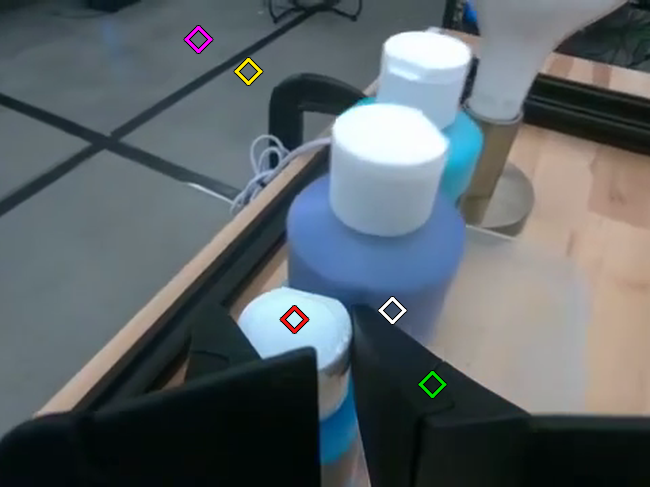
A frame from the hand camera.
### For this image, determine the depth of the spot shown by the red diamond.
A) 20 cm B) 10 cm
B

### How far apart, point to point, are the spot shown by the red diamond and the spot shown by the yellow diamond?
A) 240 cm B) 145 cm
A

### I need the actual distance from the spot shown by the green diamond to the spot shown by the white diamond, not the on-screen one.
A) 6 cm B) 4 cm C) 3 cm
B

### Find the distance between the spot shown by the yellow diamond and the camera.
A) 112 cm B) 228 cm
B

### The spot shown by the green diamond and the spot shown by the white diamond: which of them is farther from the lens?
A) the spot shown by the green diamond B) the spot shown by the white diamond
B

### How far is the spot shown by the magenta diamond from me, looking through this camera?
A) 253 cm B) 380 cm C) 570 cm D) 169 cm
A

